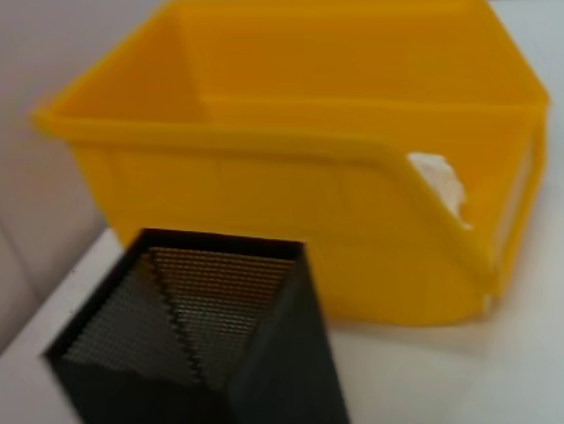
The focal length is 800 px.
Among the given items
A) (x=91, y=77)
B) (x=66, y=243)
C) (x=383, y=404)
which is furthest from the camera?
(x=66, y=243)

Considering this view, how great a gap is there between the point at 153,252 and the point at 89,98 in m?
0.130

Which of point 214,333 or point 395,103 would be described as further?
point 395,103

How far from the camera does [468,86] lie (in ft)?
1.427

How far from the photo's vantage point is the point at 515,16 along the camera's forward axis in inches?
25.90

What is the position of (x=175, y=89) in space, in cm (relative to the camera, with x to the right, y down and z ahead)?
(-6.4, -7.3, 48.6)

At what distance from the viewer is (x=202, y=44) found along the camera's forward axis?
1.600 ft

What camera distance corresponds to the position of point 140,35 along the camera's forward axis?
457mm

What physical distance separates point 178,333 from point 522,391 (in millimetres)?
160

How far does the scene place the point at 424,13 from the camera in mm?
421

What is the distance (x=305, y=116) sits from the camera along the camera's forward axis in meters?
0.488

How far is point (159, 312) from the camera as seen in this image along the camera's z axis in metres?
0.305

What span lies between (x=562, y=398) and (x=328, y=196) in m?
0.134

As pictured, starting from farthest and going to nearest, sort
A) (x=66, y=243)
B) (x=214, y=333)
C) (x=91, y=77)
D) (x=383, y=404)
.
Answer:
(x=66, y=243), (x=91, y=77), (x=383, y=404), (x=214, y=333)

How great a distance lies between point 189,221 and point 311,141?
102 millimetres

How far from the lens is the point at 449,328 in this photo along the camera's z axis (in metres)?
0.394

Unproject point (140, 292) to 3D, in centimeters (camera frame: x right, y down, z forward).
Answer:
(-5.5, 3.2, 31.4)

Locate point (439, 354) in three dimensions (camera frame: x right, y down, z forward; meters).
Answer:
(0.075, 0.068, 0.382)

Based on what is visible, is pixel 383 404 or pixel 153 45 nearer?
pixel 383 404

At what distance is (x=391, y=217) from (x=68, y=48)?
0.259m

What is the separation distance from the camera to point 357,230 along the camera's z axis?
0.362m

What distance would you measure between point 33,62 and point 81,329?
24.0 cm

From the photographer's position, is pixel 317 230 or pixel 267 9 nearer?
pixel 317 230
